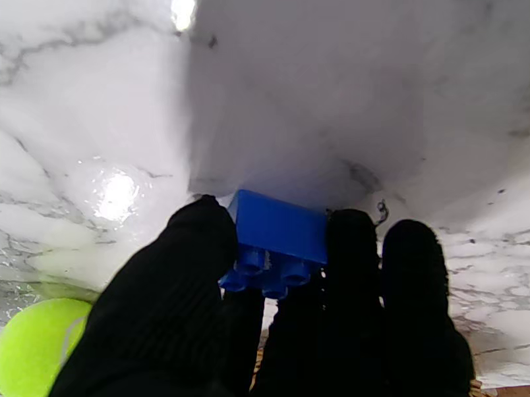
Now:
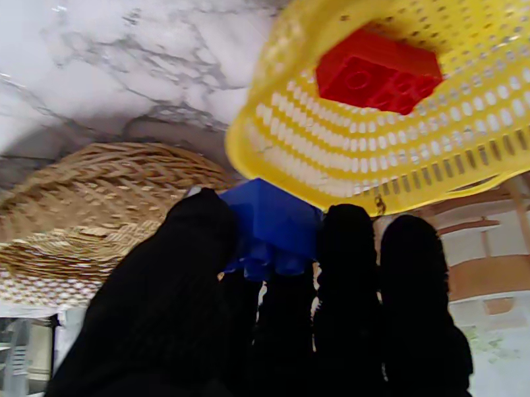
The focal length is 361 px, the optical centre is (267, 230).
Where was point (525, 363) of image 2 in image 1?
out of view
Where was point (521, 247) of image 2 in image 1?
out of view
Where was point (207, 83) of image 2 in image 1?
[502, 306]
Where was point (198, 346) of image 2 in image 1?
on the gripper
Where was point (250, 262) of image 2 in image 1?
on the gripper
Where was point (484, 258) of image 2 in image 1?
out of view
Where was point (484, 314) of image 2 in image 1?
out of view
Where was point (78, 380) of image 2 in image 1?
on the gripper
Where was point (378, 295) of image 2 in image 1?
on the gripper
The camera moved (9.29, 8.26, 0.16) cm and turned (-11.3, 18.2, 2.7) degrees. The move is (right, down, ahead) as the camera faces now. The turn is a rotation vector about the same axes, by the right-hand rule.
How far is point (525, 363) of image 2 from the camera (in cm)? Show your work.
Same point in image 1: out of view, so can't triangulate
Depth ≈ 47.4 cm
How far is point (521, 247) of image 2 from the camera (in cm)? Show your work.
Same point in image 1: out of view, so can't triangulate
Depth ≈ 53.4 cm
